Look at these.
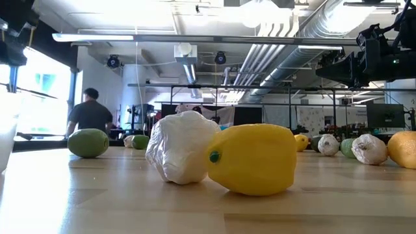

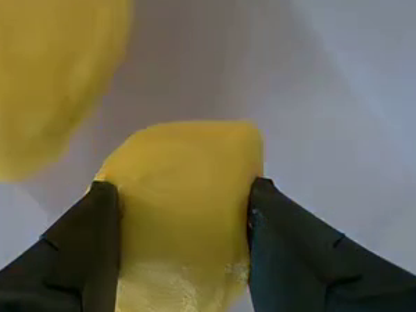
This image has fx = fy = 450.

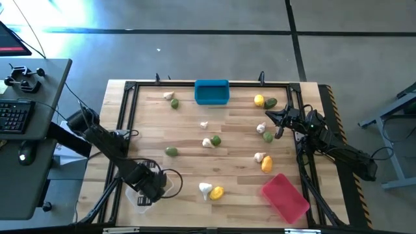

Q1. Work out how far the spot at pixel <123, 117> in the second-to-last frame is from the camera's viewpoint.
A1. Approximately 14.9 cm

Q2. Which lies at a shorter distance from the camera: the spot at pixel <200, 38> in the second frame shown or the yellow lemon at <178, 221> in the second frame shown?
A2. The yellow lemon at <178, 221> in the second frame shown

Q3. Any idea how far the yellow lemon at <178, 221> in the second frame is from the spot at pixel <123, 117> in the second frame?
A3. Approximately 6.4 cm

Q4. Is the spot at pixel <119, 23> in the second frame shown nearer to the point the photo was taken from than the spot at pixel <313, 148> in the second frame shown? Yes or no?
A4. Yes

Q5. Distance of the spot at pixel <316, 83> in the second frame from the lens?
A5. Approximately 15.9 cm

